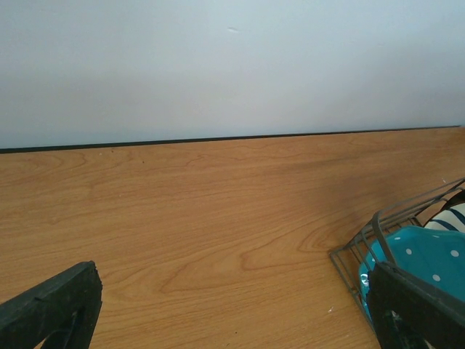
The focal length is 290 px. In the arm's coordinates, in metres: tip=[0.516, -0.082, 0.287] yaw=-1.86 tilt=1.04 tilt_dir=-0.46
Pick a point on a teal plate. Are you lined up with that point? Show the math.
Teal plate: at (421, 254)
Where the gripper would land if lowered straight down: (165, 335)
Offset right in the picture ≈ 0.265 m
Offset up in the picture ≈ 0.078 m
Picture right, in the arm's axes = (cos(yaw), sin(yaw)) = (cos(-1.86), sin(-1.86)) = (-0.285, -0.958)
Picture up, in the arm's axes = (-sin(yaw), cos(yaw)) = (0.958, -0.285)
Move = offset right · picture right + offset up · picture up = 0.265 · (-0.285, -0.958) + 0.078 · (0.958, -0.285) = (-0.001, -0.276) m
Target = tip + move = (0.516, -0.082) + (-0.001, -0.276) = (0.515, -0.358) m
Distance to move = √((-0.001)² + (-0.276)²) = 0.276 m
Lined up (within 0.02 m)? 0.276 ≥ 0.02, so no
